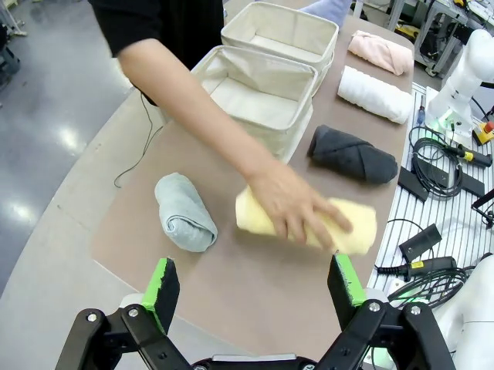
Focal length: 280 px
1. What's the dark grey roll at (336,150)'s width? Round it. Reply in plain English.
A grasp on the dark grey roll at (336,150) requires a jaw opening of about 9 centimeters.
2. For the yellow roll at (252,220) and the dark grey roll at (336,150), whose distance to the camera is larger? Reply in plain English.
As for the yellow roll at (252,220) and the dark grey roll at (336,150), the farther away is the dark grey roll.
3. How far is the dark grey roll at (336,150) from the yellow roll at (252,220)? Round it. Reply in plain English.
A straight line from the dark grey roll at (336,150) to the yellow roll at (252,220) would be 26 centimeters long.
